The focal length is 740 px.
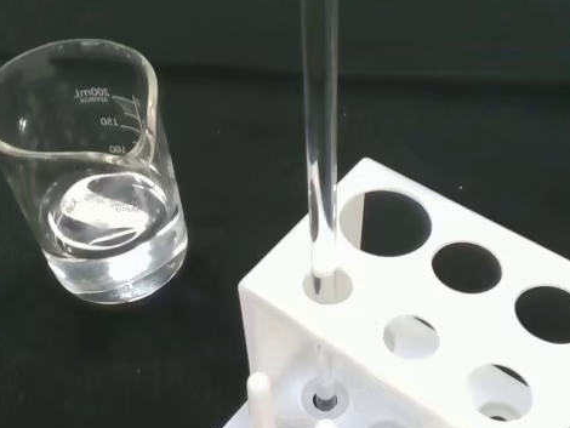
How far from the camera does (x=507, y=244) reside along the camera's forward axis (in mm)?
240

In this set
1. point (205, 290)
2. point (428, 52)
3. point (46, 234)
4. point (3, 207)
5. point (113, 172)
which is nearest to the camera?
point (113, 172)

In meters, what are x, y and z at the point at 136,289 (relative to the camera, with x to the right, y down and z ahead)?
(-0.067, 0.034, 0.330)

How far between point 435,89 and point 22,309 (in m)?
0.249

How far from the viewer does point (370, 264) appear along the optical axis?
236mm

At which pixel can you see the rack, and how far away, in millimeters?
[486, 348], 216 millimeters

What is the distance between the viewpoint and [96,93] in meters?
0.316

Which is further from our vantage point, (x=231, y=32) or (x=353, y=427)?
(x=231, y=32)

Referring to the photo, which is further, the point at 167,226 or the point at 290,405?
the point at 167,226

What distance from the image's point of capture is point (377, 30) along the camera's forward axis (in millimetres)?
457

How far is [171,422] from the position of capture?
11.69 inches

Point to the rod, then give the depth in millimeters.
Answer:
(320, 131), 190 millimeters

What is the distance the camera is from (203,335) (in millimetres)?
322

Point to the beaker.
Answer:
(98, 180)

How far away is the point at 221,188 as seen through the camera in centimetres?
37.8

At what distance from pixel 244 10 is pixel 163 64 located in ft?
0.227

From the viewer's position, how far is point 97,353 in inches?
12.54

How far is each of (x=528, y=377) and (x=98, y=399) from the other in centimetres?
17.7

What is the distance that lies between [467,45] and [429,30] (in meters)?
0.025

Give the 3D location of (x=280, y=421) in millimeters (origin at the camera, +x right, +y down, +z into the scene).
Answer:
(-2, 82, 289)
